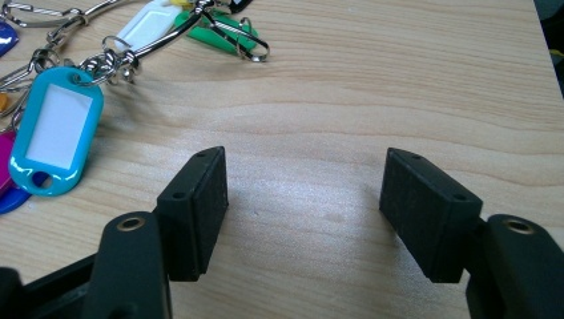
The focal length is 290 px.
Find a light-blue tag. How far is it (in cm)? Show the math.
Position in the image: (56, 129)
Edges: (35, 194), (76, 67)
Span in the image = sqrt((76 - 35)^2 + (194 - 67)^2) = 133 px
Real span: about 4.9 cm
Distance = focal length * real span / span in the image = 290 * 4.9 / 133 = 10.7 cm
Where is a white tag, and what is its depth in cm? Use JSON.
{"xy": [148, 24], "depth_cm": 15.4}
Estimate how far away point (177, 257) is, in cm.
6.9
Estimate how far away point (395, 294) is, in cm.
9.5
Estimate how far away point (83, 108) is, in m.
0.105
